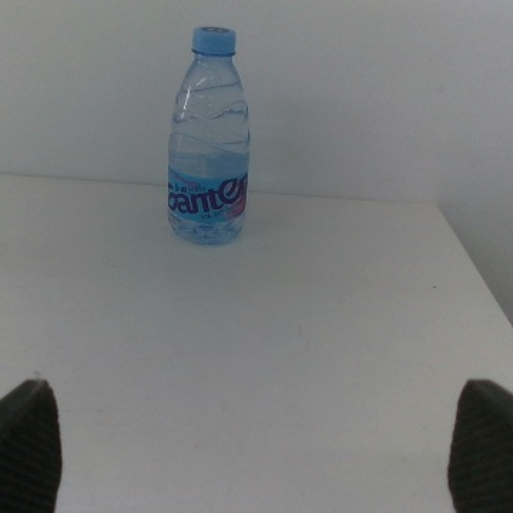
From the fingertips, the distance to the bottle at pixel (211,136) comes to 40 cm.
